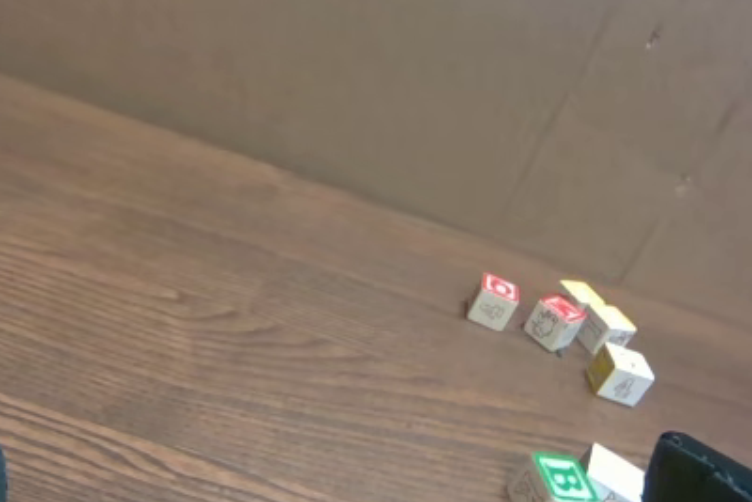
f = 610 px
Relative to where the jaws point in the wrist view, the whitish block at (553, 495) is 0.174 metres down.
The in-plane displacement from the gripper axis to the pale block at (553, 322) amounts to 0.185 metres to the right and 0.188 metres down.
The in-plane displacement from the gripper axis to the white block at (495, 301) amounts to 0.138 metres to the right and 0.172 metres down.
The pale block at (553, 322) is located 0.424 metres from the end effector's fingertips.
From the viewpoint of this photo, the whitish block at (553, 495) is 0.306 metres away.
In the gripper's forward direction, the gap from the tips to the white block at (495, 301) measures 0.335 metres.
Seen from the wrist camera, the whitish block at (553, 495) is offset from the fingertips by 0.120 metres to the right.
